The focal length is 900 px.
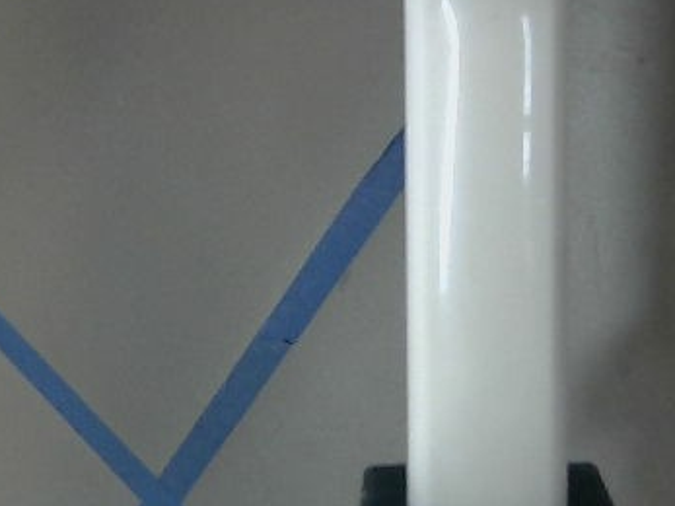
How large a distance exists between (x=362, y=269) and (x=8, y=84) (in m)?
0.13

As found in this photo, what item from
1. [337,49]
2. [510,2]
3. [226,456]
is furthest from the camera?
[226,456]

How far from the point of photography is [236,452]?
0.26m

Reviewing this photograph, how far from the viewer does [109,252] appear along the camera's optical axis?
26.8 centimetres

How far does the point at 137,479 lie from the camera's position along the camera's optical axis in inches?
10.86

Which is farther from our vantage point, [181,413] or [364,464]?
[181,413]

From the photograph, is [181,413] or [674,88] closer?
[674,88]

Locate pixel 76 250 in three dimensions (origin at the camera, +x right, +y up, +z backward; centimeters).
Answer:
(-7.6, 0.1, -27.3)

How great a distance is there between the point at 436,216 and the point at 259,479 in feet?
0.48

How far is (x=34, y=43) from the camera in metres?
0.27

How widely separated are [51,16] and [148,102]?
4.2 cm

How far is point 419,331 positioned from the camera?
0.450 ft

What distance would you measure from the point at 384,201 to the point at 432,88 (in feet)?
0.31

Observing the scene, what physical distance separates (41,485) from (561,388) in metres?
0.21

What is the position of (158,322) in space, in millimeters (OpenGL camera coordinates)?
(-50, -19, -263)

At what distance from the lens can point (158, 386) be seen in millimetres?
267

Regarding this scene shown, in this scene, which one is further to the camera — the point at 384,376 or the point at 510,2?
the point at 384,376

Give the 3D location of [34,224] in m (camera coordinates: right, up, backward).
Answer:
(-0.090, 0.009, -0.279)

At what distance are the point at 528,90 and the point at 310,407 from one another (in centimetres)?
13.8

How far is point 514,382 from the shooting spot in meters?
0.13

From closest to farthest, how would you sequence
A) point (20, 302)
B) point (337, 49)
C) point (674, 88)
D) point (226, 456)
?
point (674, 88), point (337, 49), point (226, 456), point (20, 302)

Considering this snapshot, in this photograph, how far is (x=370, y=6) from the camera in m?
0.22

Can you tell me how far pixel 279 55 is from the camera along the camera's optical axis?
231 mm
